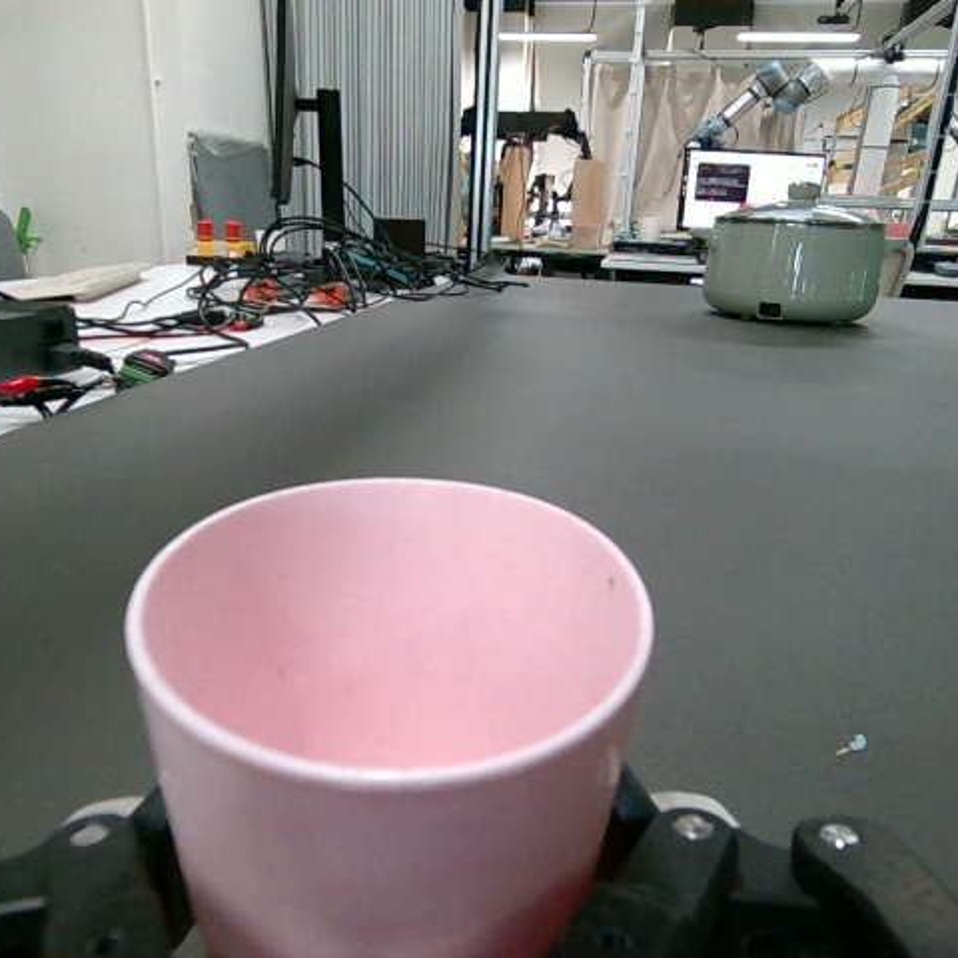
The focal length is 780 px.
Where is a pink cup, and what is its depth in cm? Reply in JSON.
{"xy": [388, 669], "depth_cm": 14.7}
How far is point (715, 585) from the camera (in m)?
0.29
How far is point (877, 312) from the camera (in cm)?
127.7
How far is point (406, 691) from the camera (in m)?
0.15
